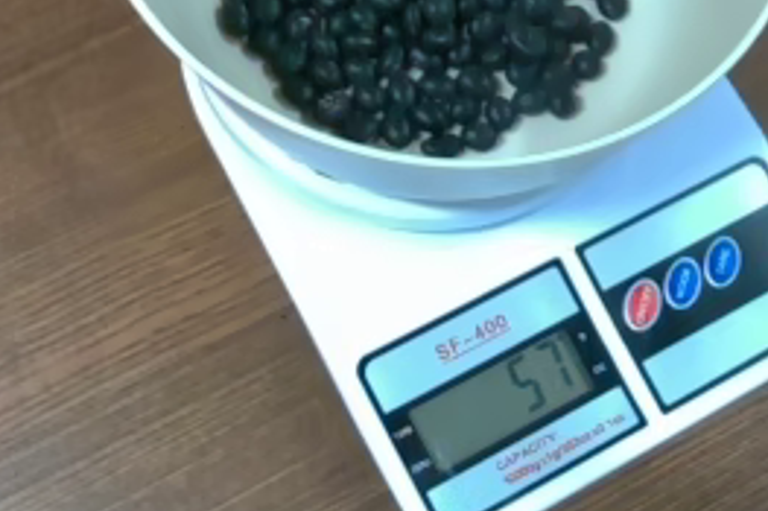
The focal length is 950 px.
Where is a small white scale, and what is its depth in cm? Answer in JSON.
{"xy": [535, 337], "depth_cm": 27.5}
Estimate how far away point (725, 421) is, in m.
0.296
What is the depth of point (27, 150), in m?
0.295
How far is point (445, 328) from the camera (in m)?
0.271
